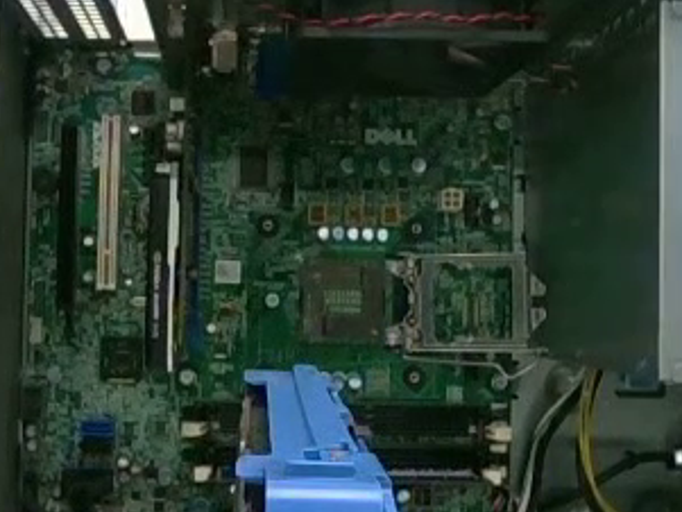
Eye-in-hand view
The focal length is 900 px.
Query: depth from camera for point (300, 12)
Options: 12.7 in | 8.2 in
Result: 12.7 in
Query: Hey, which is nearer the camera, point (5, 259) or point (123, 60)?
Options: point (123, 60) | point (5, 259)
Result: point (5, 259)
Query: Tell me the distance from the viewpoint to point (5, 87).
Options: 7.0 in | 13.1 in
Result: 13.1 in
